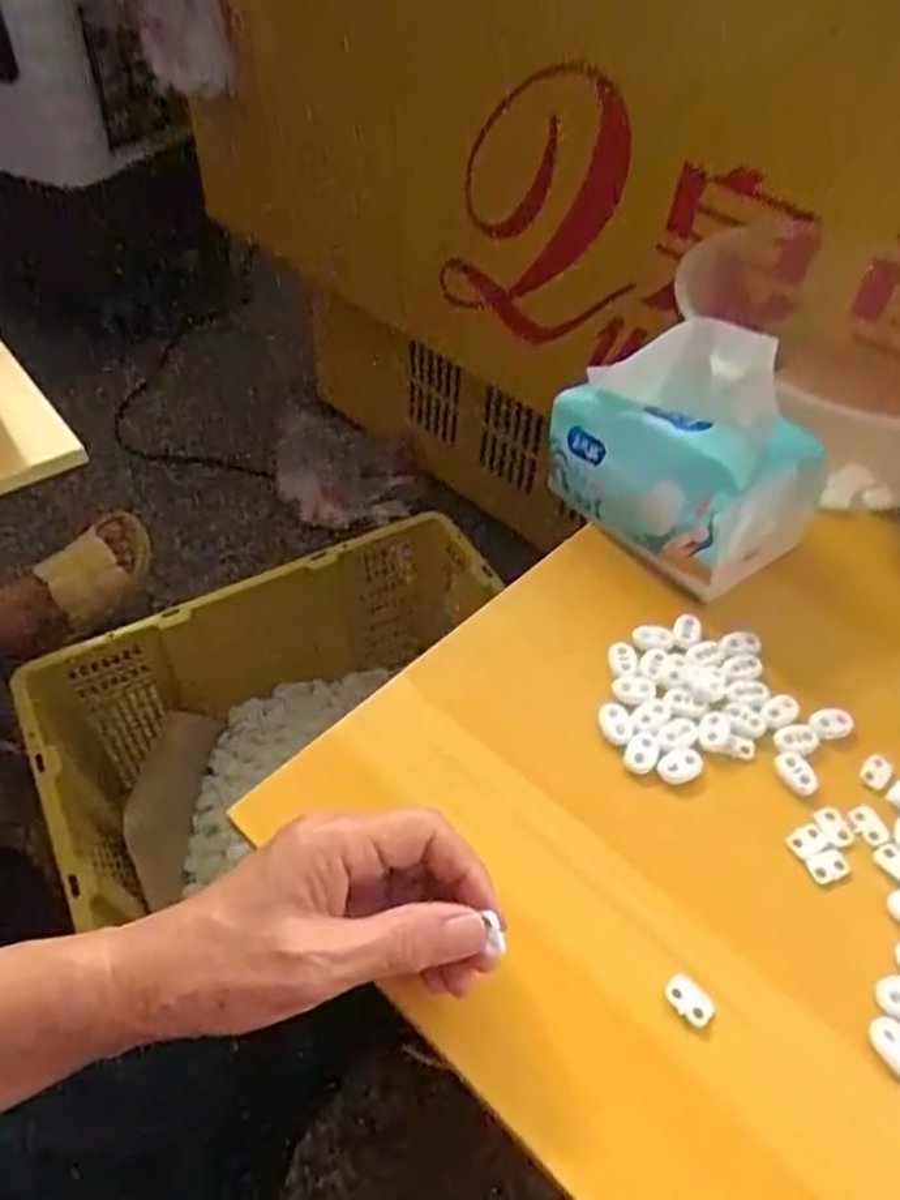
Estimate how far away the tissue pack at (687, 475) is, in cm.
46.3
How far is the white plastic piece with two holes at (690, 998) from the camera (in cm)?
32.4
